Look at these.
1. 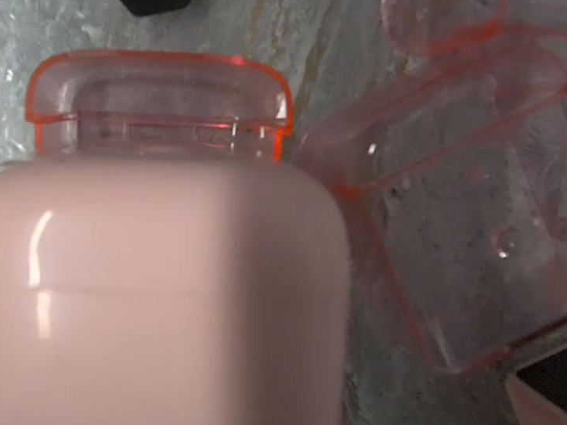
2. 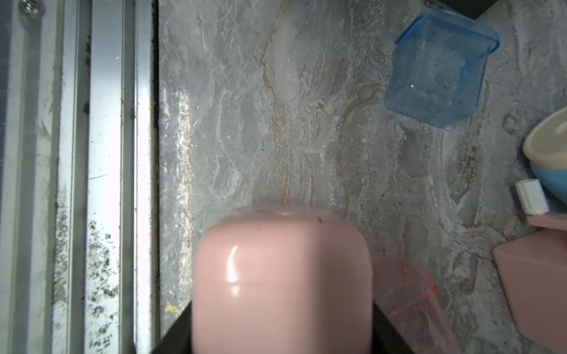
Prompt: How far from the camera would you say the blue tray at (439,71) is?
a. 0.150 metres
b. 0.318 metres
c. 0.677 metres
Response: a. 0.150 metres

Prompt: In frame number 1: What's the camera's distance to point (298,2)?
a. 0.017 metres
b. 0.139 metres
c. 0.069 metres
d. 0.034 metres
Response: b. 0.139 metres

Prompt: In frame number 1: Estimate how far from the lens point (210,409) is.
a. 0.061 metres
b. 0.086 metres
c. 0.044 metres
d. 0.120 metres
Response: a. 0.061 metres

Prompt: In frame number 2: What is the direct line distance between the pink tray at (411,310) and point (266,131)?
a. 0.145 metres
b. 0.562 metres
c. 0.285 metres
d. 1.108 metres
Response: a. 0.145 metres

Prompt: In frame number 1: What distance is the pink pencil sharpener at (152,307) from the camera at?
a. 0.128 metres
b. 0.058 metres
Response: b. 0.058 metres

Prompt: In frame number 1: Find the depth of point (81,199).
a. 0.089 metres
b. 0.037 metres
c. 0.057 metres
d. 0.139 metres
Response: c. 0.057 metres

